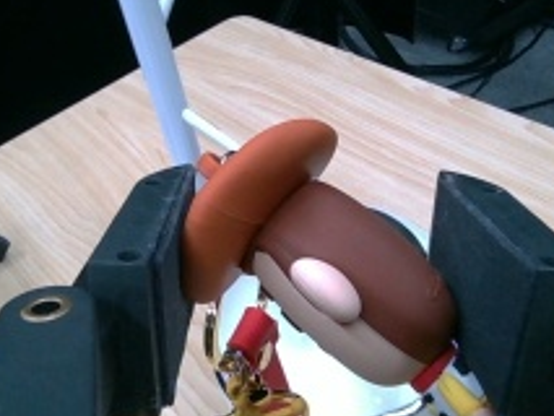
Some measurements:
> Depth to the brown cowboy doll at pixel column 344, row 279, please. Roughly is fine. If it isn't there, say "n/a".
Close to 4 inches.
